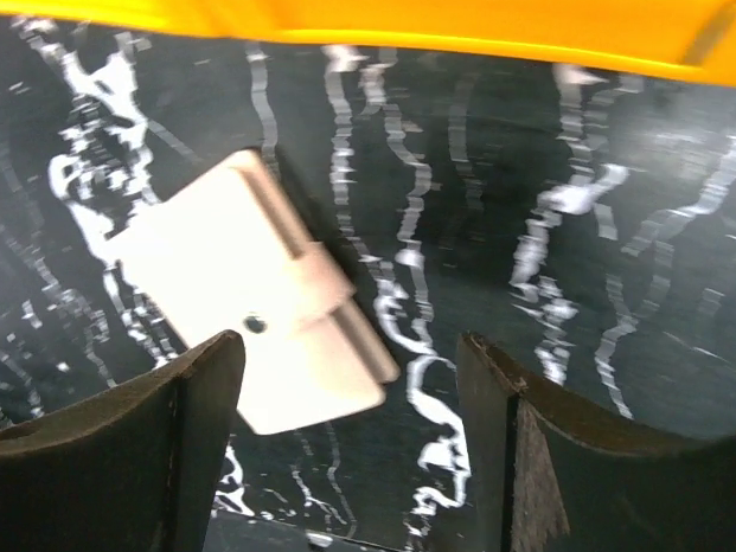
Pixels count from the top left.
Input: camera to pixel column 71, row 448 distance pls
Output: That's 65 mm.
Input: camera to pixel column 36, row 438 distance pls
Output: That's 70 mm.
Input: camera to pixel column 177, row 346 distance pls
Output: That's 245 mm.
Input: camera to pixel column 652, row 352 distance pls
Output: That's 169 mm.
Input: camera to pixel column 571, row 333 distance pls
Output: That's 175 mm.
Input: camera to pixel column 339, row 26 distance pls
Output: That's 115 mm.
